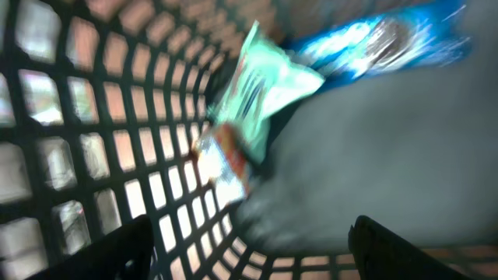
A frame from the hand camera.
- How far does the green packet sit from the gripper fingertips in meters? Leave out the unit.
= 0.148
- In this wrist-cam shot, should you move up or down to point straight at the basket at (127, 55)?
= up
- Estimate the distance between the camera and the basket. Measure in meters. Leave out the unit.
= 0.173
- Is the basket on the gripper's right or left side?
= left
